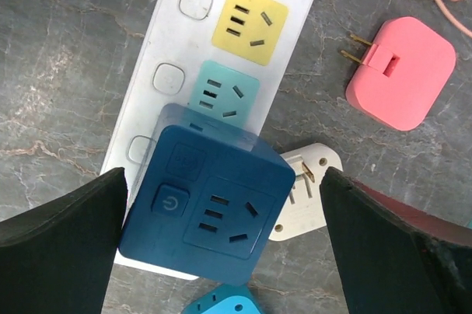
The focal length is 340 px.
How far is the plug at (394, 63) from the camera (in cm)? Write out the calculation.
Actual span ≈ 6.6 cm
Edge pixels: (365, 113), (420, 22)
Span in pixels = √((420 - 365)² + (113 - 22)²) = 106 px
Distance from the camera = focal length · actual span / span in pixels = 340 · 6.6 / 106 = 21.2 cm
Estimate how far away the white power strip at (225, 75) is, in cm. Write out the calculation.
Actual span ≈ 7.6 cm
Edge pixels: (143, 43), (275, 95)
Span in pixels = √((275 - 143)² + (95 - 43)²) = 142 px
Distance from the camera = focal length · actual span / span in pixels = 340 · 7.6 / 142 = 18.2 cm
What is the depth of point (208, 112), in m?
0.186
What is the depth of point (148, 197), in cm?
12.8
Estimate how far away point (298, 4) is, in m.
0.181
